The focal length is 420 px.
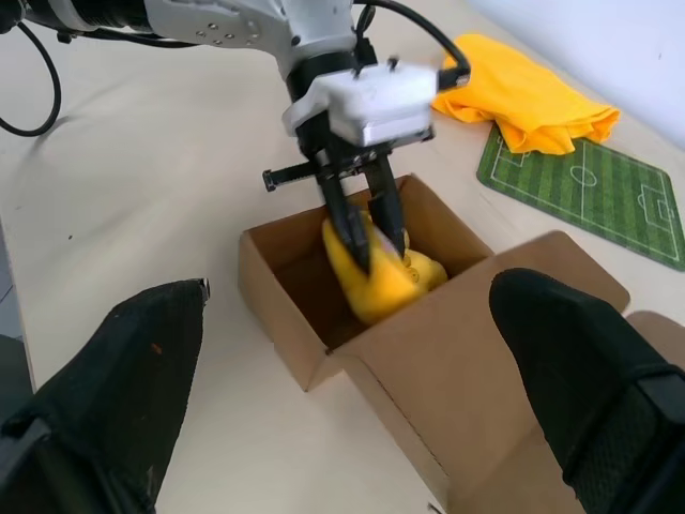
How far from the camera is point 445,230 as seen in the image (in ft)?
0.986

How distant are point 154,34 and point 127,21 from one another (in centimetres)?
1.8

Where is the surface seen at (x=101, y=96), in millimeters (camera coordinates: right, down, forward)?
(-226, -153, 406)

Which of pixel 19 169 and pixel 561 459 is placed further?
pixel 19 169

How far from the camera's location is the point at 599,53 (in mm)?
691

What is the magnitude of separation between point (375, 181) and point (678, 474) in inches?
8.73

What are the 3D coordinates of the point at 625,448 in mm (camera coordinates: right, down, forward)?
(42, 28, 60)

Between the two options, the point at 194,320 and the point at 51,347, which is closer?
the point at 194,320

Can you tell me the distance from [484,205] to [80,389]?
0.418 metres

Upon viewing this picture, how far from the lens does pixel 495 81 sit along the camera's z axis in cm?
51.9

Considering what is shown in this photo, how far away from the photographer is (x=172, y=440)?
80 mm

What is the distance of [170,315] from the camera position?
80 mm

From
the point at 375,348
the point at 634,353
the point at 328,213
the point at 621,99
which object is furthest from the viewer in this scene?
the point at 621,99

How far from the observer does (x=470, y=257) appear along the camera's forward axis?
29.1 cm

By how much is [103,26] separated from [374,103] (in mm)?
207

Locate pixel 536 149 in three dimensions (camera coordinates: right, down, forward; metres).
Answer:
(0.247, -0.129, 0.512)

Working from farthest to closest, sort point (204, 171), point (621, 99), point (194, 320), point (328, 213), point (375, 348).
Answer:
point (621, 99) → point (204, 171) → point (328, 213) → point (375, 348) → point (194, 320)

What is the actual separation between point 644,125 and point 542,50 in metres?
0.240

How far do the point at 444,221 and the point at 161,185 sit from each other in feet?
0.749

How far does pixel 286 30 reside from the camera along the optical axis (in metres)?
0.238

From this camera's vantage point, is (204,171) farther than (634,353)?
Yes

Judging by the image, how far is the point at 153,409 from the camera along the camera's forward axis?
70 mm

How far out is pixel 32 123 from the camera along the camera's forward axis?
0.366 metres
